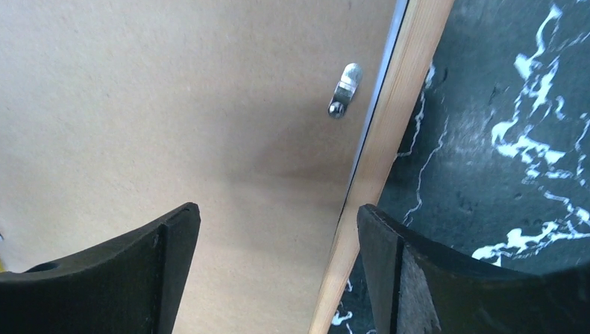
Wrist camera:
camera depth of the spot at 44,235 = 282mm
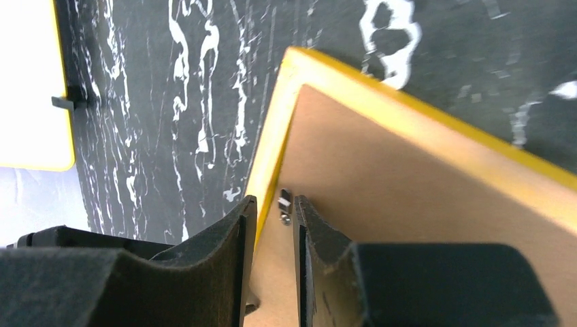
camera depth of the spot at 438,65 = 112mm
